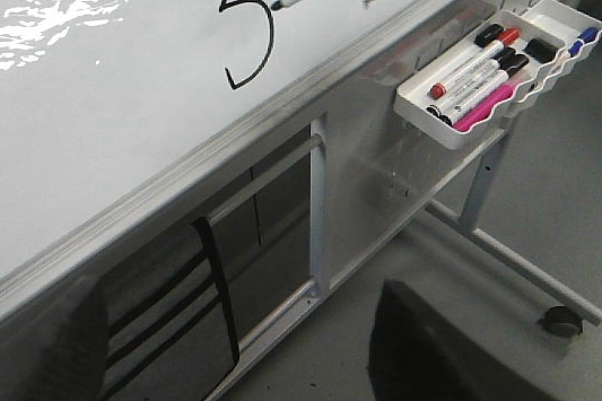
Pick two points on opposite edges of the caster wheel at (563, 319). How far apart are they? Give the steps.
Actual size ≈ 6.3 cm
Endpoints: (555, 336), (569, 308)
Size in the image = √((569 - 555)² + (336 - 308)²) = 31 px
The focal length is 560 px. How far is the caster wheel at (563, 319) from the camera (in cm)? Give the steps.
Depth = focal length × actual size / size in the image = 560 × 6.3 / 31 = 113.8 cm
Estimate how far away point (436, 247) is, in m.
1.23
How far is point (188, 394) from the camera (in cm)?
58.5
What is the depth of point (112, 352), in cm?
44.1
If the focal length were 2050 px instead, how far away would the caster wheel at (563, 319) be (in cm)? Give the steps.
Depth = focal length × actual size / size in the image = 2050 × 6.3 / 31 = 416.6 cm
